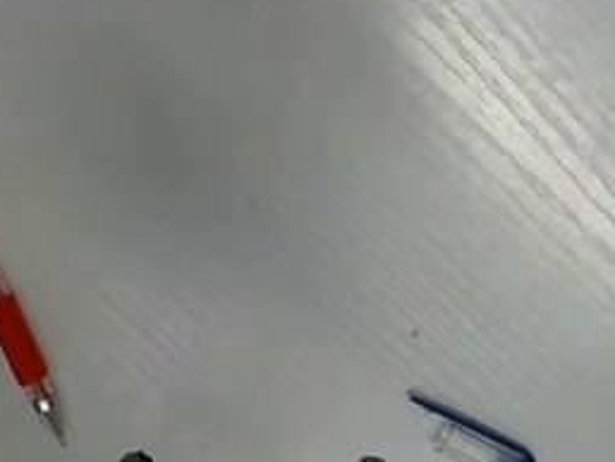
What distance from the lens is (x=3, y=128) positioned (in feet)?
0.933

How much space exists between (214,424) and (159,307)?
0.044m

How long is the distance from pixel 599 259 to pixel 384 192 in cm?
6.8

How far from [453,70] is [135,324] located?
0.123 m

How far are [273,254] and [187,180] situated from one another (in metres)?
0.034

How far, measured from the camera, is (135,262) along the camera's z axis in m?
0.292

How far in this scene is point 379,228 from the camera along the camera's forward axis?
0.287 metres

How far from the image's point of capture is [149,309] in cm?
29.6

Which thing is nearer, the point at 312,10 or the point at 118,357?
the point at 312,10

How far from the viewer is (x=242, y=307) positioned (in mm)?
294

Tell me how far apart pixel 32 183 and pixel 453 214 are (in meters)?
0.128

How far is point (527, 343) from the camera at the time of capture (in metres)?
0.293

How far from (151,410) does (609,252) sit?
0.151m

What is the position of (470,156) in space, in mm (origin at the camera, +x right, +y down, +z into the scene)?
(47, -21, 280)

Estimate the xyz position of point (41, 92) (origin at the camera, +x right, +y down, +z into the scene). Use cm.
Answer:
(-7.9, -4.1, 28.1)

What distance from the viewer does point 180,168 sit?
28.5 cm

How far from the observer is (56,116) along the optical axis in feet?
0.927

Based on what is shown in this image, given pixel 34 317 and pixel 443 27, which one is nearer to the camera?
pixel 443 27

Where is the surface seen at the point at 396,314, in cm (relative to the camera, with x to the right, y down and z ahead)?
(2.7, 2.6, 29.3)

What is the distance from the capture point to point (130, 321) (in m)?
0.297
